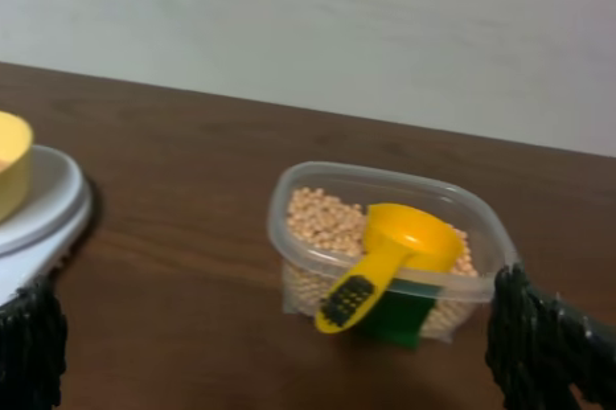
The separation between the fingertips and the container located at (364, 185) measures 10.3 inches.
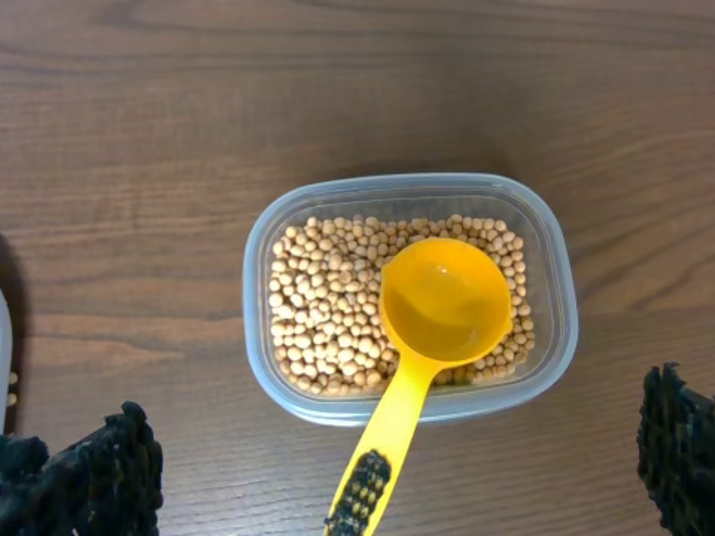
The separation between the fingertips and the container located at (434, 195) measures 7.1 inches.
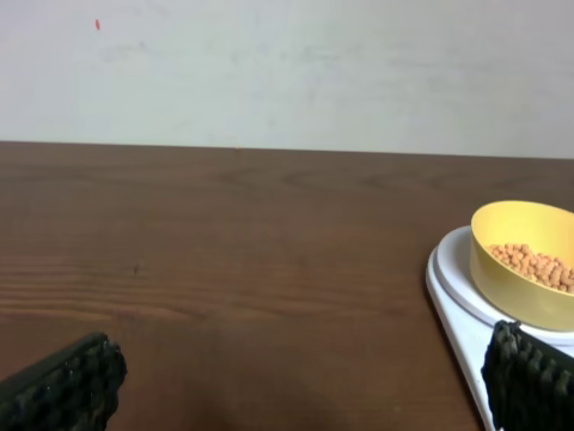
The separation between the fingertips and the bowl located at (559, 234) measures 12.9 inches.
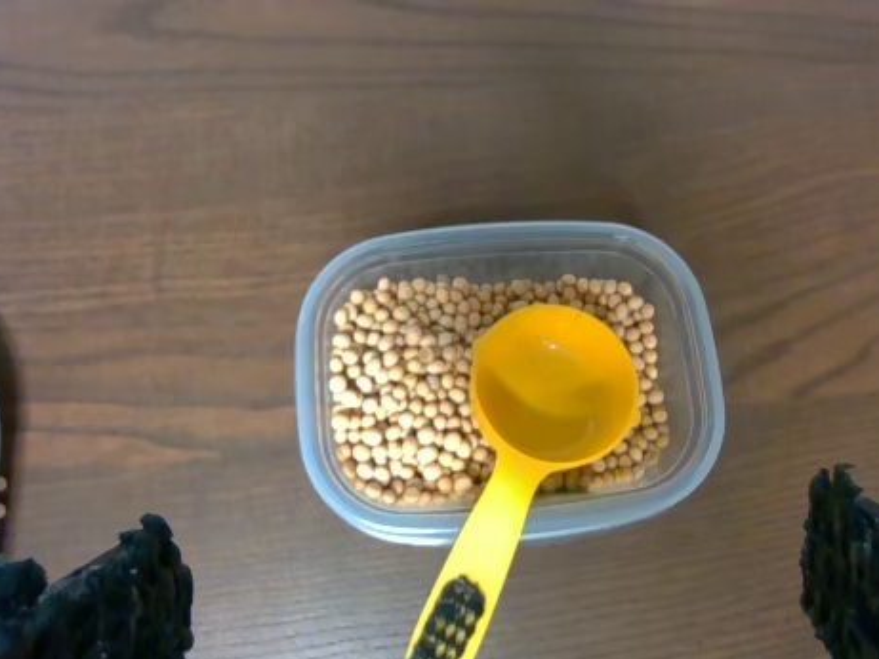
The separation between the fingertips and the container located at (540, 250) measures 7.0 inches.
